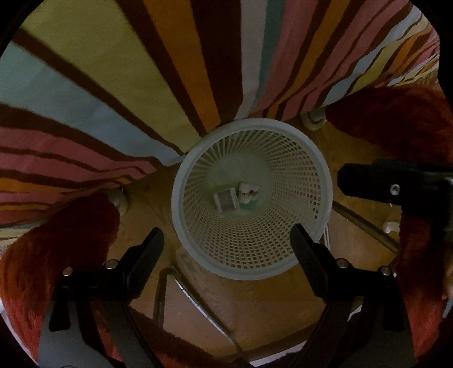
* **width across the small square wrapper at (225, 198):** 5.4 centimetres
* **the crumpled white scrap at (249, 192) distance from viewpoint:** 44.2 centimetres
